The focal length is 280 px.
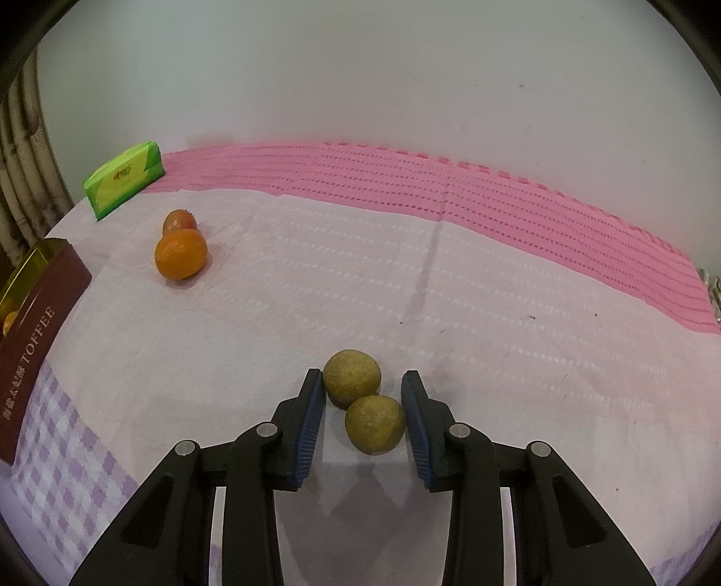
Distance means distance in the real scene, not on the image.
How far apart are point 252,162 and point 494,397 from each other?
350 millimetres

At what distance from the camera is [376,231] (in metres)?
0.199

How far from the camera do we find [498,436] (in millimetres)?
109

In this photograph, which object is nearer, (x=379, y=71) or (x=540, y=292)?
(x=540, y=292)

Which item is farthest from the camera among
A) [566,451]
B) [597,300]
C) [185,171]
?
[185,171]

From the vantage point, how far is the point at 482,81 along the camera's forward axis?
0.683 feet

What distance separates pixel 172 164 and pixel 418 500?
0.522 meters

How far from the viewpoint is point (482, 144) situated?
26.6 cm

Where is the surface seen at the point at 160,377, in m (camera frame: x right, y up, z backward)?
(-0.114, -0.040, -0.123)

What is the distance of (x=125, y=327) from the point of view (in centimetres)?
14.2

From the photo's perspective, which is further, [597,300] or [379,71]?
[379,71]

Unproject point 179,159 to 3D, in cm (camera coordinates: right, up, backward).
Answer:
(-30.7, 24.8, -34.5)

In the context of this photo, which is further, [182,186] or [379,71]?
[182,186]

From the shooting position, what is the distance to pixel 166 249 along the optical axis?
149mm

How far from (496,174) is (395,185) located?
5.31 inches

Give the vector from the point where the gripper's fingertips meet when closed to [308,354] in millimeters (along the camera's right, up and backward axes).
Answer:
(-28, 13, -7)

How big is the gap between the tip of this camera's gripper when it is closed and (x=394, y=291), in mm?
59

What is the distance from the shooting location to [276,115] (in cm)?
30.6

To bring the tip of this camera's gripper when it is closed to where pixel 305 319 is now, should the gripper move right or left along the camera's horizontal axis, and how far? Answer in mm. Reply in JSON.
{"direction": "left", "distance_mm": 32}

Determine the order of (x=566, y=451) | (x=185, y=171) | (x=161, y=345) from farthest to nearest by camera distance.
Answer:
(x=185, y=171) > (x=161, y=345) > (x=566, y=451)

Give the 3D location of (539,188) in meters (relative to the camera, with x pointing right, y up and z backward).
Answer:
(0.211, 0.141, -0.260)

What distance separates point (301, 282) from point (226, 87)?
36.5cm

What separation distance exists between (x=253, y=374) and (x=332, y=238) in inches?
4.33

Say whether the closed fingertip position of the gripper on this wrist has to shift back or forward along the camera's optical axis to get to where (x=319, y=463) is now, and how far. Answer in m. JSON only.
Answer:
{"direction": "back", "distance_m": 0.026}

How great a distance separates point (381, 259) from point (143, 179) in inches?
15.08

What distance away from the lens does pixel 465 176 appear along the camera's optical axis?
0.265 metres

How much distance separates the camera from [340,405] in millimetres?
113
